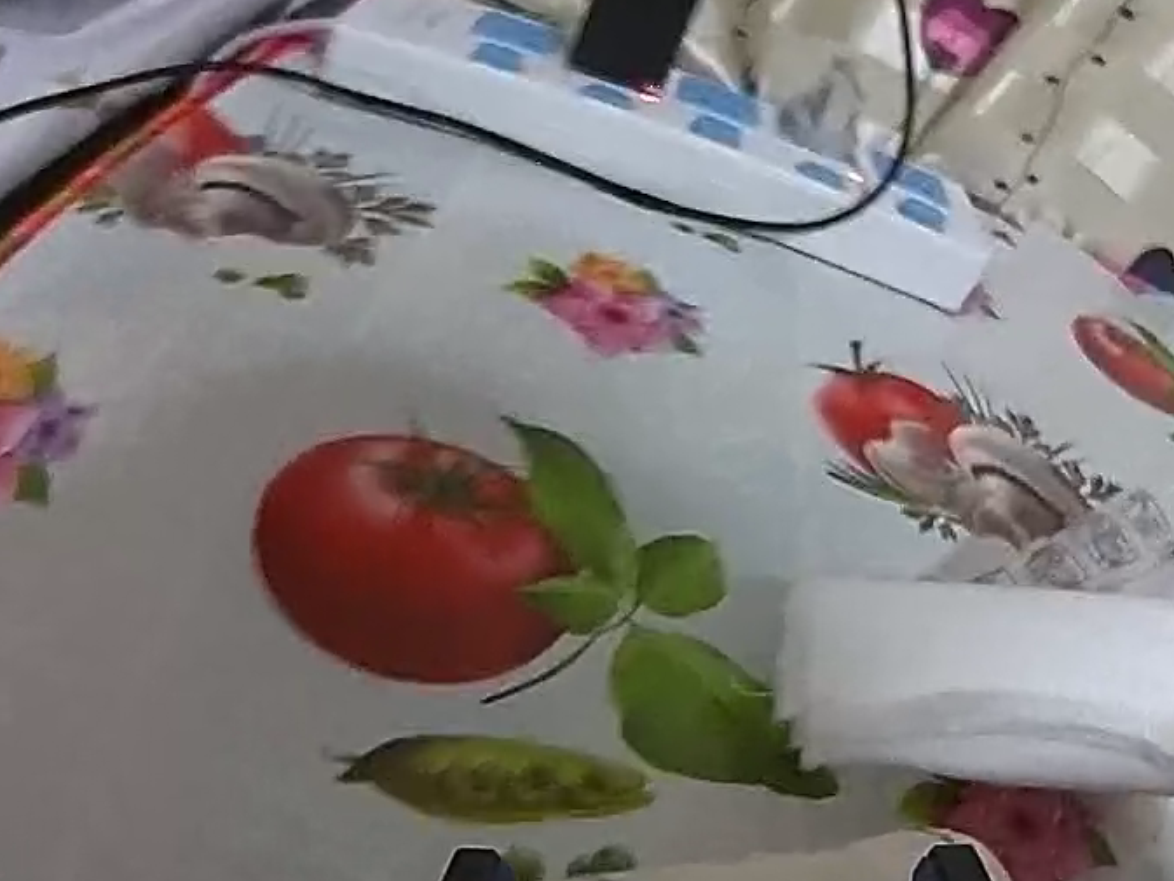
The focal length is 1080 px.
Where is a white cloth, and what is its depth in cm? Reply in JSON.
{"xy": [976, 682], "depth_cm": 20.6}
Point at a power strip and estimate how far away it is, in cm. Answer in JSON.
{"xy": [695, 140], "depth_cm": 35.7}
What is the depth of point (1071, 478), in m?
0.347
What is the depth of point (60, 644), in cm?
16.9
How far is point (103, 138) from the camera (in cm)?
27.2
